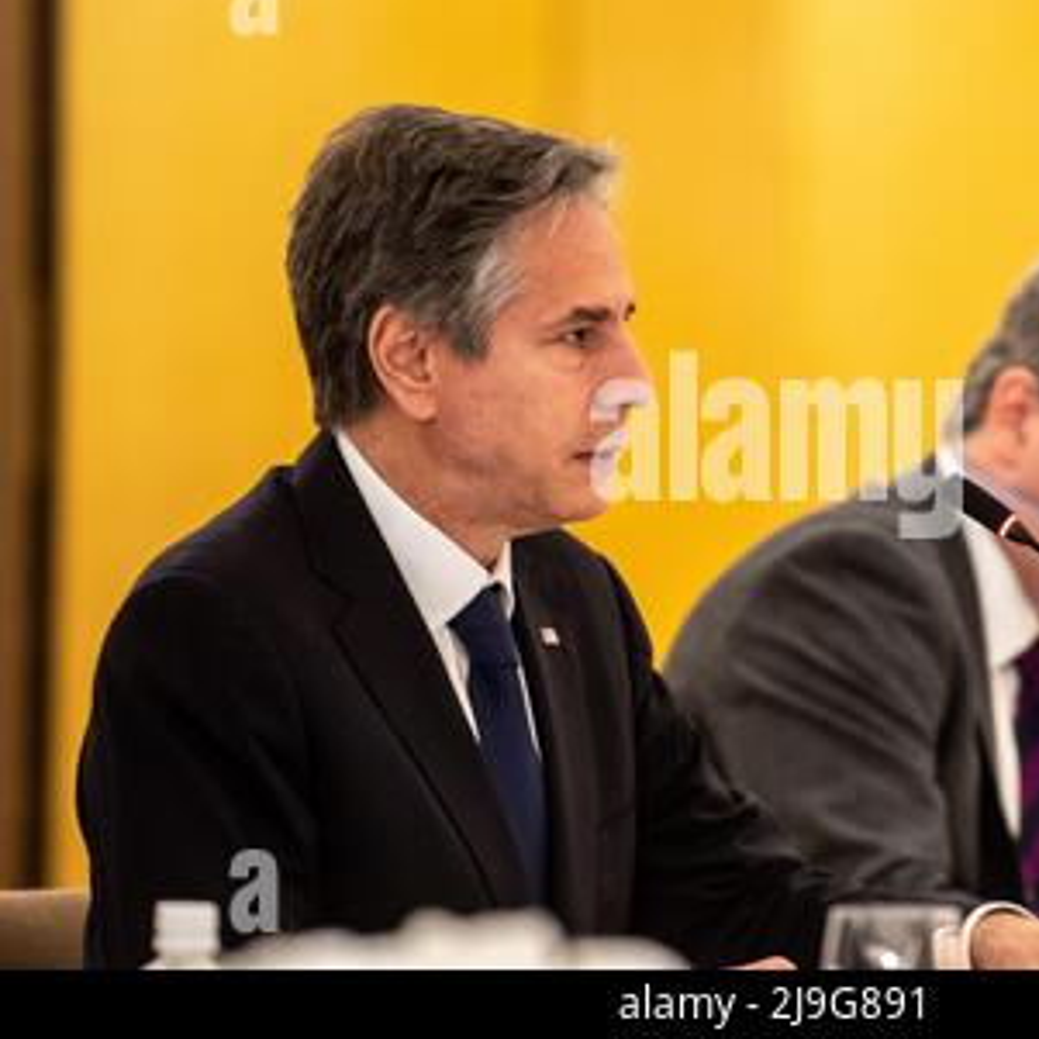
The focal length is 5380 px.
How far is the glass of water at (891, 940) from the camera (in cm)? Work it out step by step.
Edges: (822, 937), (960, 936)
True span ≈ 8.5 cm
Span in pixels = √((960 − 822)² + (937 − 936)²) = 138 px
Depth = focal length × true span ÷ span in pixels = 5380 × 8.5 ÷ 138 = 331.4 cm
